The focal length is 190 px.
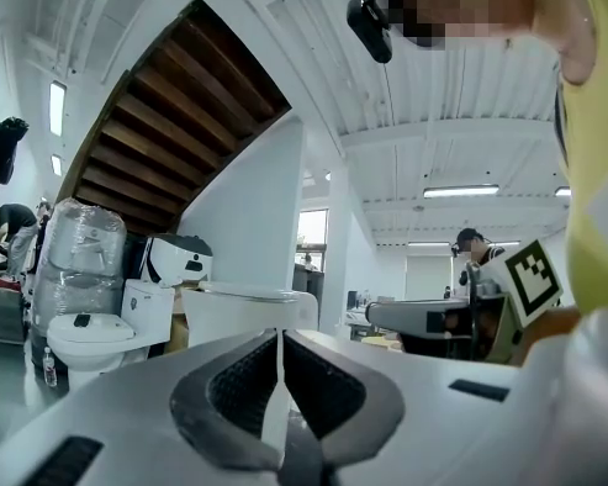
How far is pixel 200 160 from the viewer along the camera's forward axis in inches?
66.96

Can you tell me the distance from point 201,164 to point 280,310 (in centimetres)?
213.3

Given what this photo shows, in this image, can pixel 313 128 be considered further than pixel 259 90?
Yes

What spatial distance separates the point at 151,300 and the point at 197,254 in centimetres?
63.3

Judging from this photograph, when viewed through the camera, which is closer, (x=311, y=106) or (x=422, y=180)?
(x=311, y=106)

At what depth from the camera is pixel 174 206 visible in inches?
78.22

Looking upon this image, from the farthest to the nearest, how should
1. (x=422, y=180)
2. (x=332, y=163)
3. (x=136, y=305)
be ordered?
1. (x=422, y=180)
2. (x=332, y=163)
3. (x=136, y=305)

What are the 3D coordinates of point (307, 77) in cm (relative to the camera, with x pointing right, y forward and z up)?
(6.7, 123.4, 137.0)

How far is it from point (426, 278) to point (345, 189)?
414.9 centimetres

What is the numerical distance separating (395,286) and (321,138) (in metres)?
4.629

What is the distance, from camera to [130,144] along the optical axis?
3.716 ft

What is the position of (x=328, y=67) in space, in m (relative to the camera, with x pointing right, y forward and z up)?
(0.262, 1.273, 1.543)

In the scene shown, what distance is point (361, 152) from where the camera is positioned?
7.699 feet

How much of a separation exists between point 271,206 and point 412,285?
16.056 ft

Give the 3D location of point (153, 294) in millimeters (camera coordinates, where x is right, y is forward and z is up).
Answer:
(-815, 813, -291)

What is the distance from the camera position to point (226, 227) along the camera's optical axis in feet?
5.671

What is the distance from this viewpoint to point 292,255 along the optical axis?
1441mm

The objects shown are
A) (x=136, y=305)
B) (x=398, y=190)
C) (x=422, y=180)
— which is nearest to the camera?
(x=136, y=305)

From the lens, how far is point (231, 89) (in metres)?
1.304

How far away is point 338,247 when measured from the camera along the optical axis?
84.75 inches

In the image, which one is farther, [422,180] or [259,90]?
[422,180]

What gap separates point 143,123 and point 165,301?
152.8 centimetres

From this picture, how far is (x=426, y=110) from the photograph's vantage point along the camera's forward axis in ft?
5.121
